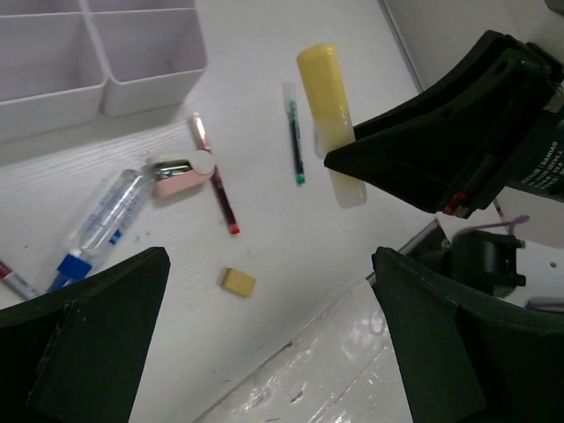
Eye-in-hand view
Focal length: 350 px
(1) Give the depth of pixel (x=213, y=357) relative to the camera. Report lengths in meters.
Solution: ~0.351 m.
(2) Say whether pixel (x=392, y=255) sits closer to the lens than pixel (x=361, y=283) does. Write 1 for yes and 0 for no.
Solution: 1
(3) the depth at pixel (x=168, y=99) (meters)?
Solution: ~0.357 m.
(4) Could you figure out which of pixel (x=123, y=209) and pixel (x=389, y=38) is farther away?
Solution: Pixel (x=389, y=38).
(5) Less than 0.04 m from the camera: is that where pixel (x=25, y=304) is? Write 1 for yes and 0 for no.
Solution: 0
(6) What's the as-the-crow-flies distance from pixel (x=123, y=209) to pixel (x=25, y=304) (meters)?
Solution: ~0.237 m.
